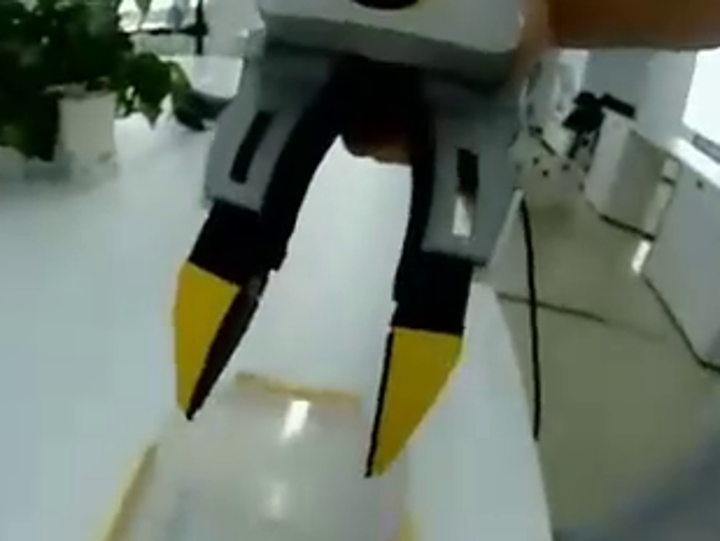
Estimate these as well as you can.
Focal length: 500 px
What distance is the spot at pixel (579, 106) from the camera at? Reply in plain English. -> The estimated depth of the spot at pixel (579, 106) from the camera is 348.9cm.
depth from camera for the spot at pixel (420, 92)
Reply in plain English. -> The spot at pixel (420, 92) is at a depth of 15.4cm.
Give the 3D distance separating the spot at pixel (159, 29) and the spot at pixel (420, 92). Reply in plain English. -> A string stretched from the spot at pixel (159, 29) to the spot at pixel (420, 92) would measure 223.5cm.
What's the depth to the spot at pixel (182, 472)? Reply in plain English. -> Looking through the camera, the spot at pixel (182, 472) is about 24.7cm away.
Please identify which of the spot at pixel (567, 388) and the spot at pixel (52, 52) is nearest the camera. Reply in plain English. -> Out of the spot at pixel (567, 388) and the spot at pixel (52, 52), closest to the camera is the spot at pixel (52, 52).
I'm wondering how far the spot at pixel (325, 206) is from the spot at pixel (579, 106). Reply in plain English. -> Measured in 3D, the distance from the spot at pixel (579, 106) to the spot at pixel (325, 206) is 363.8cm.
